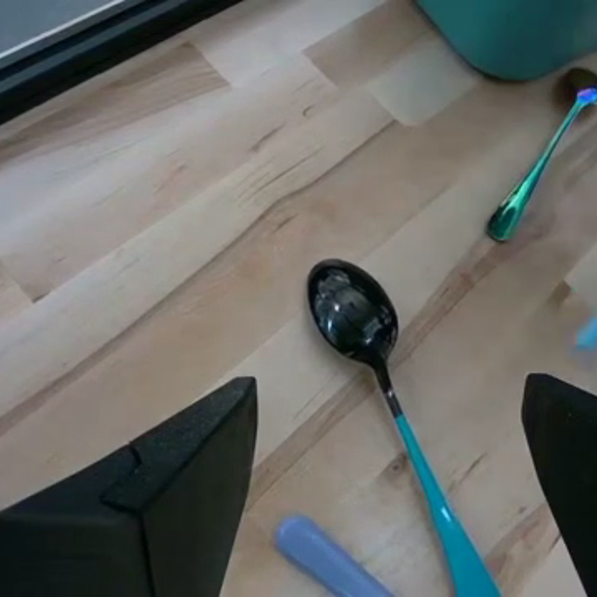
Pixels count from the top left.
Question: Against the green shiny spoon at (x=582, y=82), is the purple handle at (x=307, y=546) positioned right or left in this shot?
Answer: left

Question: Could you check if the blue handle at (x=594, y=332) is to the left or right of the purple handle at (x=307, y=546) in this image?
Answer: right

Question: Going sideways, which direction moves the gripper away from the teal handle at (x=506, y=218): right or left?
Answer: left

